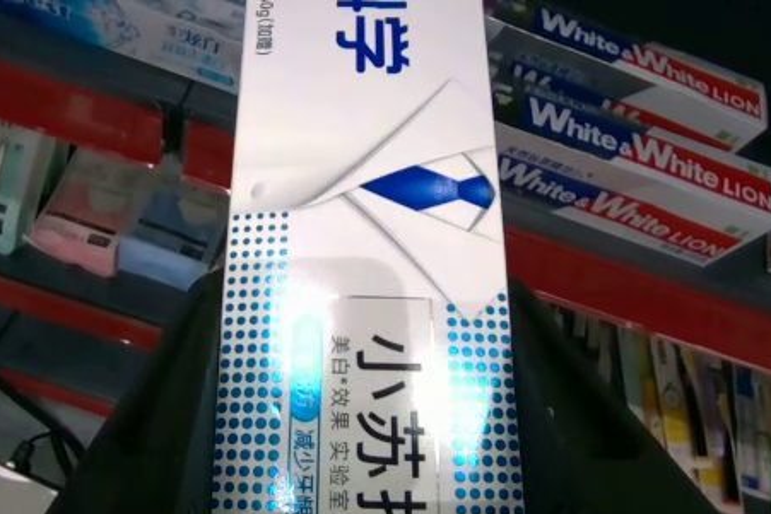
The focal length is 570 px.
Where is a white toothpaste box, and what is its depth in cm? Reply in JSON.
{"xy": [621, 176], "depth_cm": 31.7}
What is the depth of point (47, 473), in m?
1.037
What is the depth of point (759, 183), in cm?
32.7
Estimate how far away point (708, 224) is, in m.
0.330
